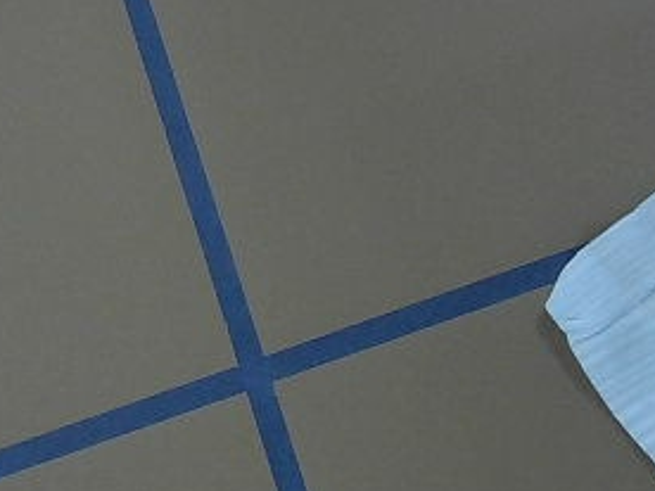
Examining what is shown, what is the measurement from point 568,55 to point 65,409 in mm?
232

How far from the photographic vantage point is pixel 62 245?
42.3 cm

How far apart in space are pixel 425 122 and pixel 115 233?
12.6 centimetres

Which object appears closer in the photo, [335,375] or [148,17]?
[335,375]

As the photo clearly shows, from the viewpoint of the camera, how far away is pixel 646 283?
396mm

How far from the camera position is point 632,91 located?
416mm

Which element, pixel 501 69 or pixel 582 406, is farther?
pixel 501 69

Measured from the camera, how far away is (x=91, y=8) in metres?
0.444

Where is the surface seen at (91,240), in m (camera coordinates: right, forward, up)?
(-0.090, 0.423, 0.002)

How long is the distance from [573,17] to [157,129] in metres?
0.167

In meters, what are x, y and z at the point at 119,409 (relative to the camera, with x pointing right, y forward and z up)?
(-0.076, 0.408, -0.060)

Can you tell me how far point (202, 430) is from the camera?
40.3 cm

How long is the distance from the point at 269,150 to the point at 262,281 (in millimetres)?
51

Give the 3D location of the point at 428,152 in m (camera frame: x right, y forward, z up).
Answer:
(0.038, 0.418, 0.035)

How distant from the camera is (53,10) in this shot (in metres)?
0.446

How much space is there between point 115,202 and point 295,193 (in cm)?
7.0

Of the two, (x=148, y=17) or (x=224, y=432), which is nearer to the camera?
(x=224, y=432)

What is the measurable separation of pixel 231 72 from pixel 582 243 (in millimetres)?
150

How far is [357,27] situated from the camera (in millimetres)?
432

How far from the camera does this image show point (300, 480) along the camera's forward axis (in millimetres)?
396

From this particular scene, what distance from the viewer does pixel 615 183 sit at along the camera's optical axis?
0.409 meters
